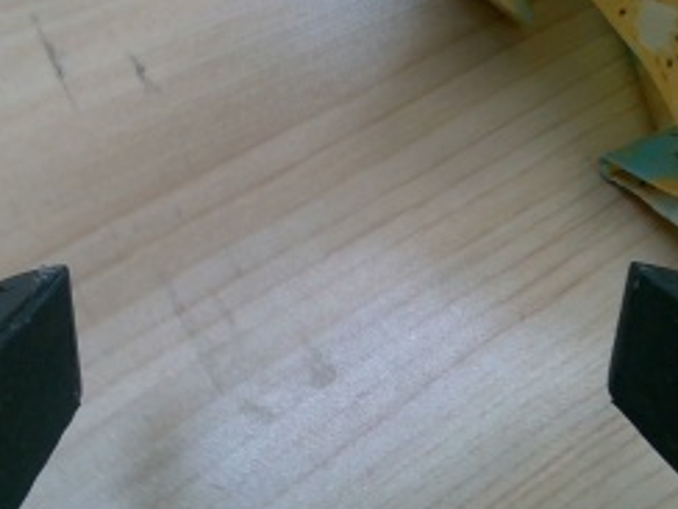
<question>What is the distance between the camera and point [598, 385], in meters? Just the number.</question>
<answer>0.133</answer>
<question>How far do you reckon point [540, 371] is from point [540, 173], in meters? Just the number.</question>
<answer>0.052</answer>
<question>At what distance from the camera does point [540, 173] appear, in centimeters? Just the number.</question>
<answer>15.8</answer>
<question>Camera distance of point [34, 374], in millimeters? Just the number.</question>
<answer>75</answer>
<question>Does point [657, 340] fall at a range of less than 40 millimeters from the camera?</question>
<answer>No</answer>
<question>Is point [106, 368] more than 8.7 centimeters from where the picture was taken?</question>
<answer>Yes</answer>
